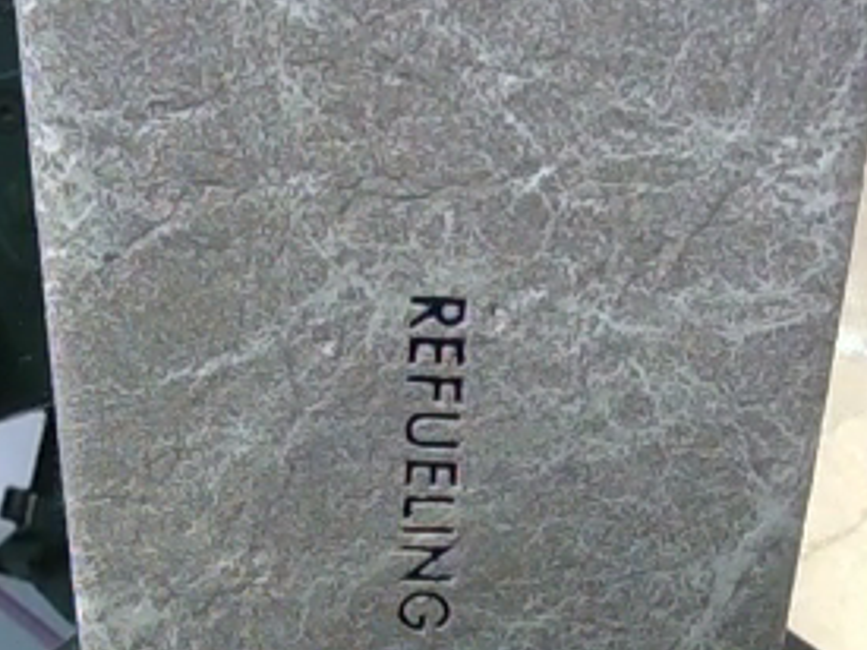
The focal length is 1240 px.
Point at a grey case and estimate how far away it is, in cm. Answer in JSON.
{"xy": [455, 48], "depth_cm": 9.0}
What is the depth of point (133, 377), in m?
0.100
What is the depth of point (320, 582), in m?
0.108
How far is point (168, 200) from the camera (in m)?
0.094
